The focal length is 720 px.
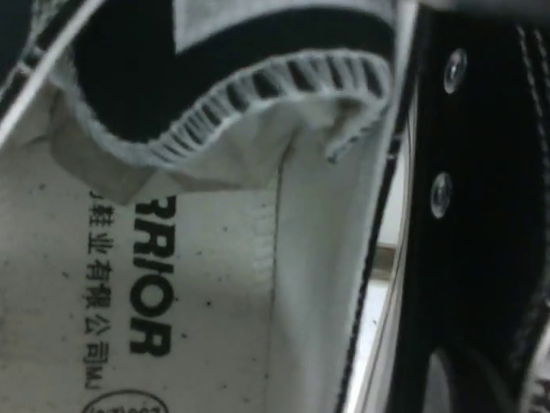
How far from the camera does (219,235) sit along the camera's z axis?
0.150m

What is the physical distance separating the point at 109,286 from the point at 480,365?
75 millimetres

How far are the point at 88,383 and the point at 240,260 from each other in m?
0.039

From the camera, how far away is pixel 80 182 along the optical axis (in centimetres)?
14.6

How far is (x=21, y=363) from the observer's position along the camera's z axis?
0.457 ft

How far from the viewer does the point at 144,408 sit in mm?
145

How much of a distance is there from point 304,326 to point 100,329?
0.135ft

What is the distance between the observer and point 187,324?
148mm

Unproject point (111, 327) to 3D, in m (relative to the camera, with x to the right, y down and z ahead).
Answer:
(-0.033, 0.025, 0.145)

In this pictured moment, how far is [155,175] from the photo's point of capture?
0.146 meters

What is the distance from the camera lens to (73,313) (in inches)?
5.64

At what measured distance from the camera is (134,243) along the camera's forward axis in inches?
5.80

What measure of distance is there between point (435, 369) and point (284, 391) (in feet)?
0.125

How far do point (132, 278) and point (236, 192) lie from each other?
0.028 metres

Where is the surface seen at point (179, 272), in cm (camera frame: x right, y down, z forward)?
(-2.0, 1.4, 14.8)

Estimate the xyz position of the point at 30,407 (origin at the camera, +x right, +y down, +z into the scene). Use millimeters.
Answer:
(-47, 39, 139)

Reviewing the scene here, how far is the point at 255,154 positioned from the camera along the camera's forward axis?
0.471ft
